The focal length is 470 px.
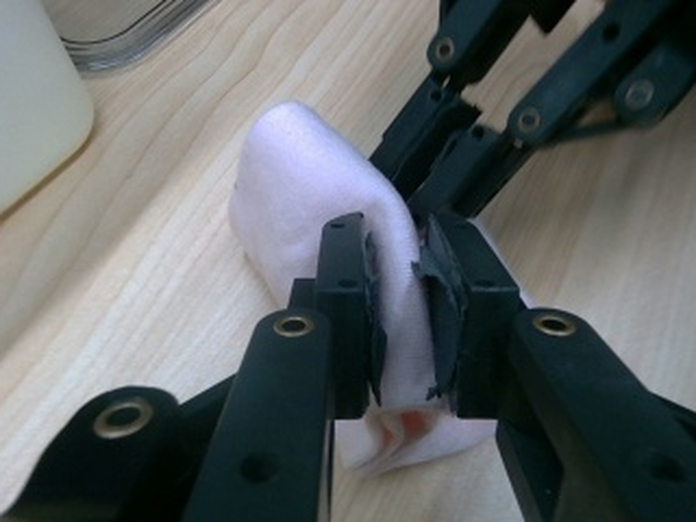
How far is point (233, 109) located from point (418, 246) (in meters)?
0.129

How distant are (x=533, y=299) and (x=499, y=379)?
0.247 feet

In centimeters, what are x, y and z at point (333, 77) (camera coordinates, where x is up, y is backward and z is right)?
(7.7, -19.9, -0.6)

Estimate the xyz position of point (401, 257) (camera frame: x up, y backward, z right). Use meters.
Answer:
(0.001, -0.090, 0.010)

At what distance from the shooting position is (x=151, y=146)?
0.598 ft

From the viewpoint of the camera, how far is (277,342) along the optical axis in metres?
0.069

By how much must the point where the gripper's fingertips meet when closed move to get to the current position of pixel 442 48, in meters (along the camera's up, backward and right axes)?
(0.056, -0.007, 0.011)

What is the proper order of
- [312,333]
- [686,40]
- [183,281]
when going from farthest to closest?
[183,281]
[686,40]
[312,333]

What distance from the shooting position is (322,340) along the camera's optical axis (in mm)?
69

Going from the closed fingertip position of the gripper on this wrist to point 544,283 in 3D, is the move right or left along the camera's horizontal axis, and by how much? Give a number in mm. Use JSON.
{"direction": "right", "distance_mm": 49}

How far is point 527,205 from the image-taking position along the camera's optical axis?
0.529 feet

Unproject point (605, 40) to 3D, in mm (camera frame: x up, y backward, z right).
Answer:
(48, -100, 56)

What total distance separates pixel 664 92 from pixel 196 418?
0.110 m

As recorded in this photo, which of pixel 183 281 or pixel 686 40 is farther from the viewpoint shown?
pixel 183 281

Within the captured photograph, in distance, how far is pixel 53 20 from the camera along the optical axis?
0.222 metres

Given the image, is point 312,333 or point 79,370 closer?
point 312,333

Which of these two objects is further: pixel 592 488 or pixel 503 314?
pixel 503 314

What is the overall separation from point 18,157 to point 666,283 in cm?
21.4

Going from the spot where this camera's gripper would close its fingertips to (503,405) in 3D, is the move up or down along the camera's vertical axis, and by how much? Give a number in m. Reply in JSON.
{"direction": "down", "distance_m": 0.021}

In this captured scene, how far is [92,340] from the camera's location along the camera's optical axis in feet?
0.470

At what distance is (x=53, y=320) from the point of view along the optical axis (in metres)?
0.147

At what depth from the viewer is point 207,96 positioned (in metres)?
0.195

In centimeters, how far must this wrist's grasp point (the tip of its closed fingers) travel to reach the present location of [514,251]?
5.8

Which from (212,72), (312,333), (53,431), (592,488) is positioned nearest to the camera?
(592,488)

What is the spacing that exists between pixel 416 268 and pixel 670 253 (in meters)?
0.110

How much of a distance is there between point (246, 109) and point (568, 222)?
129 millimetres

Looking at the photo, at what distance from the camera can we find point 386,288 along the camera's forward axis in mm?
89
